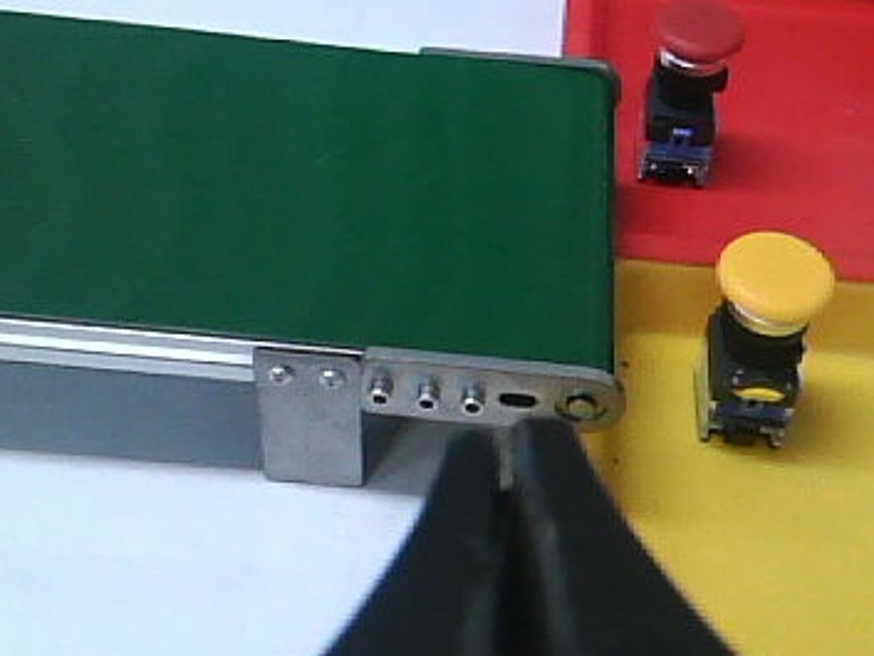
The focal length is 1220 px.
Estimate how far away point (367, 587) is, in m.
0.39
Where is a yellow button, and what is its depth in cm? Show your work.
Position in the image: (773, 278)
Edge pixels: (735, 239), (813, 316)
Span in the image = sqrt((813 - 735)**2 + (316 - 239)**2) = 110 px
Actual span ~ 3.6 cm
Depth = focal length * actual span / span in the image = 1220 * 3.6 / 110 = 39.9 cm
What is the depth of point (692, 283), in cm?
46.0
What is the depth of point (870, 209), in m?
0.53
